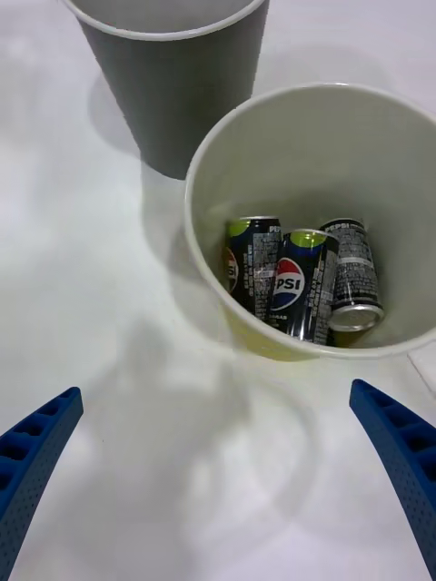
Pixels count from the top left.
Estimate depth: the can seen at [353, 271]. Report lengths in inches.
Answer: about 13 in
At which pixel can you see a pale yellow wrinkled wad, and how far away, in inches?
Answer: I can't answer that: there isn't a pale yellow wrinkled wad in the photo.
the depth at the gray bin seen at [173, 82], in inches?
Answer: about 13 in
